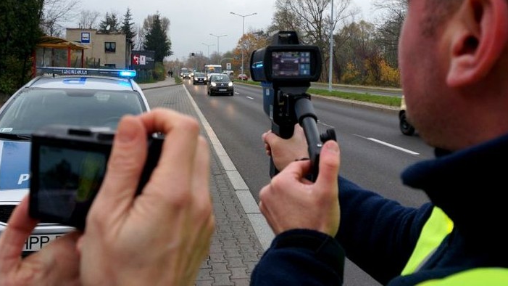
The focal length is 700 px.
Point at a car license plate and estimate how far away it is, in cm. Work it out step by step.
Position in the image: (38, 242)
Endpoints: (23, 247), (64, 234)
Apparent span = sqrt((64 - 23)**2 + (247 - 234)**2) = 43 px
Physical span ~ 25.4 cm
Depth = focal length * physical span / apparent span = 700 * 25.4 / 43 = 413.5 cm
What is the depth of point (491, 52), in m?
2.221
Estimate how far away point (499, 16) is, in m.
2.215
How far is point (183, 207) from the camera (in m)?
2.120
